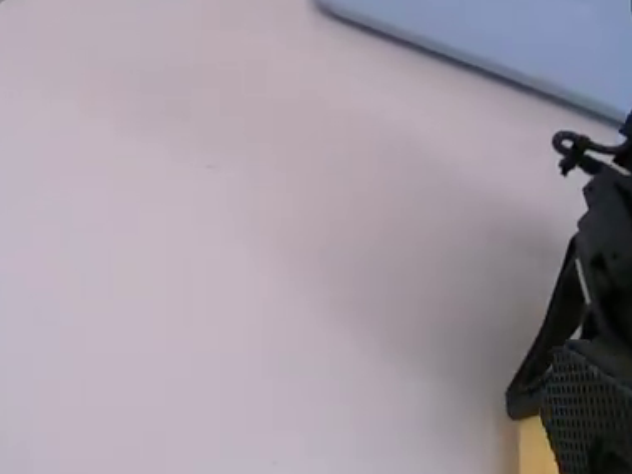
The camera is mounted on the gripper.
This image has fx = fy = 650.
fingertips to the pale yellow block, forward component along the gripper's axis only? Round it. It's 4 inches.
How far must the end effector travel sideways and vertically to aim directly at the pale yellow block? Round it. Slide 5 inches right and 6 inches down.
